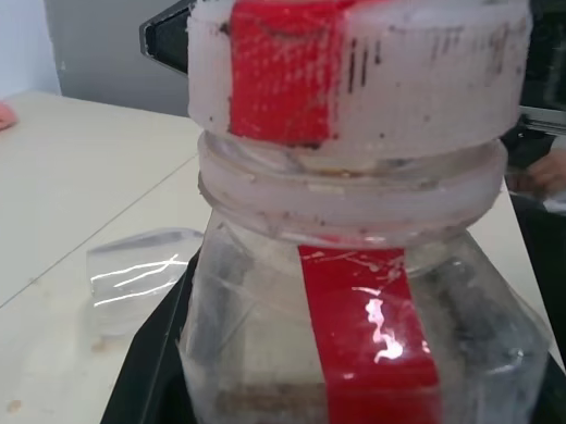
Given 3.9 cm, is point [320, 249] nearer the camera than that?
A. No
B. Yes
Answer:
A. No
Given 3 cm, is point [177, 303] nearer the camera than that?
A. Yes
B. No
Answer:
B. No
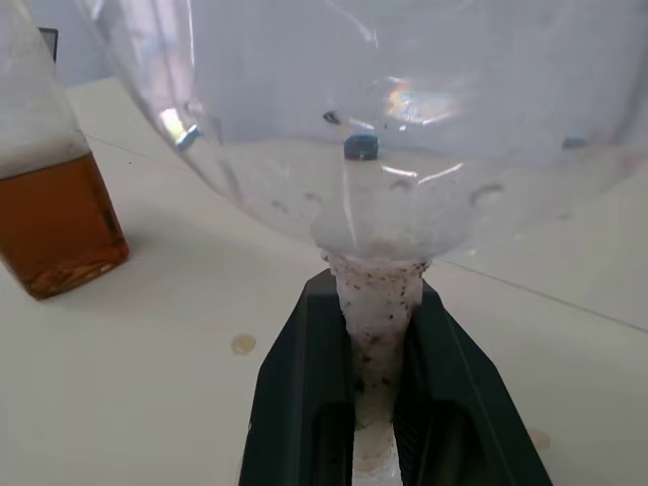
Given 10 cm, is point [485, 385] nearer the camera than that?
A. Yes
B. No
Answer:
A. Yes
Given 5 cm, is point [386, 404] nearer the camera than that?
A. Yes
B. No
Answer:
B. No
